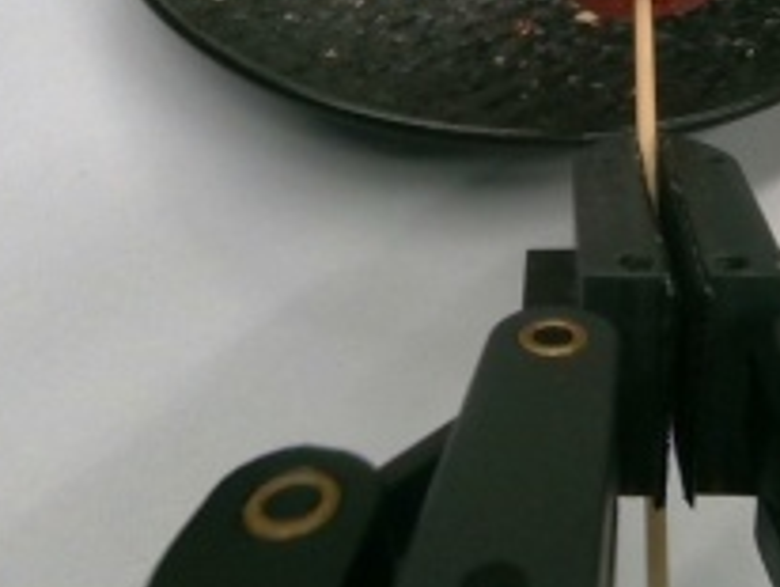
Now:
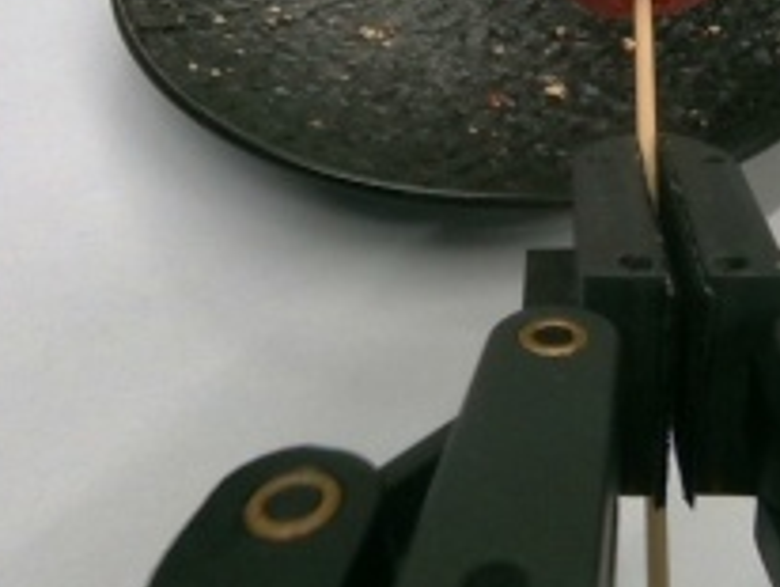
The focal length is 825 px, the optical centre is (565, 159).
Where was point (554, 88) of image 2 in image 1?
[585, 15]
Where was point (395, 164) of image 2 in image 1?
[418, 98]
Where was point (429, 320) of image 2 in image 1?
[457, 265]
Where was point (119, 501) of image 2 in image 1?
[133, 459]
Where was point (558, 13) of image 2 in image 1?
out of view
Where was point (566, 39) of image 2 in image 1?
out of view
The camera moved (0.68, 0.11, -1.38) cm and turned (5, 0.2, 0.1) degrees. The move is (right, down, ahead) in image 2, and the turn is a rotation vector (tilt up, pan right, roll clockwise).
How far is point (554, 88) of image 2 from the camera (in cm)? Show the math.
Match in image 1: (585, 15)
Lens distortion: small
With the camera's turn undone = (585, 15) rotated by (-5, -0.2, -0.1) degrees = (582, 88)
Parallax in x = 582 - 554 = 28 px
Pixels from centre = 582 - 565 = 17 px
Depth = (focal length * move right - pixels from centre * move ahead) / parallax = (825 * 0.68 - 17 * (-1.38)) / 28 = (561 - (-23.46)) / 28 = 584.46 / 28 = 20.9 cm
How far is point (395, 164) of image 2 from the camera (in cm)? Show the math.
Match in image 1: (418, 98)
Lens distortion: small
With the camera's turn undone = (418, 98) rotated by (-5, -0.2, -0.1) degrees = (415, 170)
Parallax in x = 415 - 395 = 20 px
Pixels from centre = 415 - 565 = -150 px
Depth = (focal length * move right - pixels from centre * move ahead) / parallax = (825 * 0.68 - (-150) * (-1.38)) / 20 = (561 - 207) / 20 = 354 / 20 = 17.7 cm
